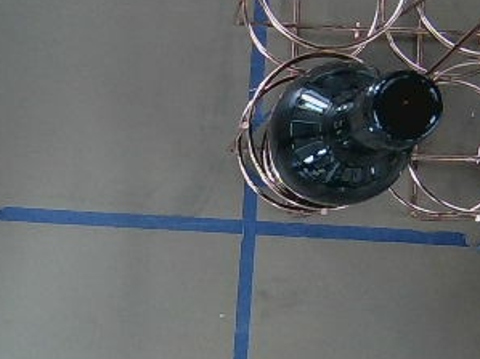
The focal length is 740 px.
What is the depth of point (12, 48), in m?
0.522
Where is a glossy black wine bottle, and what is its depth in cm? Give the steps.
Position in the image: (341, 157)
Edge pixels: (290, 83), (403, 168)
Span in pixels = √((403 − 290)² + (168 − 83)²) = 141 px
Physical span ≈ 6.9 cm
Depth = focal length × physical span ÷ span in pixels = 740 × 6.9 ÷ 141 = 36.2 cm
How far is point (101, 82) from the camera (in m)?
0.523
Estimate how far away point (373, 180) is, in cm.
35.4
